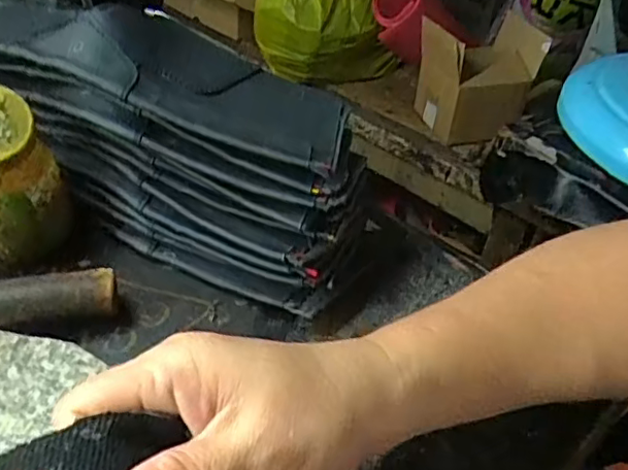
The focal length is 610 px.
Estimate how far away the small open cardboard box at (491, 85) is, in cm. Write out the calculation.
Edge pixels: (421, 42), (552, 42)
Actual size: about 21.0 cm
Size in pixels = 552 - 421 = 131 px
Depth = focal length * actual size / size in pixels = 610 * 21.0 / 131 = 97.8 cm
